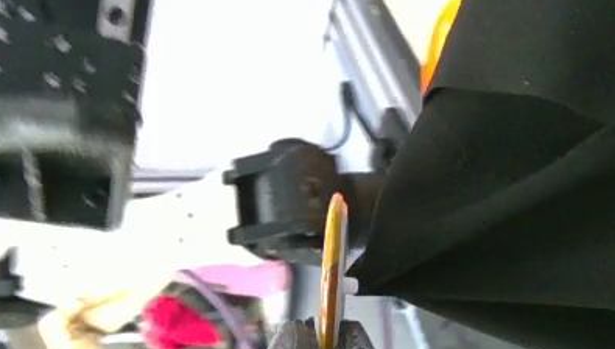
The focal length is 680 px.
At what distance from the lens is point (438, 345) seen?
51.7 centimetres

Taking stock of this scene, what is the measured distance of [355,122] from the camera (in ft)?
2.261

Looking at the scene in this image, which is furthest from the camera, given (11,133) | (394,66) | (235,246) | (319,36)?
(319,36)

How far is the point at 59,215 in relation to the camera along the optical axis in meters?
0.204

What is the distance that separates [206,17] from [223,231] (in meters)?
0.329

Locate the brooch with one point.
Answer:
(332, 274)

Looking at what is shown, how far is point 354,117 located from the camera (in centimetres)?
69.7

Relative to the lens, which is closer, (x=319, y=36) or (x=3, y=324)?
(x=3, y=324)

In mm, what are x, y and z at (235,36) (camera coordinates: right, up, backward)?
(-78, 151, -770)

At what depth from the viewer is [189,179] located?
892mm

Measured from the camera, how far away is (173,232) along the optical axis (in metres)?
0.503

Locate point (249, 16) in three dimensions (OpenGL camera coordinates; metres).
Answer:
(-0.061, 0.170, -0.756)

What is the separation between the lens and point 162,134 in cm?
83.5

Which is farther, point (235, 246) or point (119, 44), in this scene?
point (235, 246)

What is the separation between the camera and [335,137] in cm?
76.2

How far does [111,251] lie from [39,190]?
331 mm

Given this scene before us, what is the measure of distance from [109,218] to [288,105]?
64.9 cm

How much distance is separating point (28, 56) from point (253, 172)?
29.6 centimetres
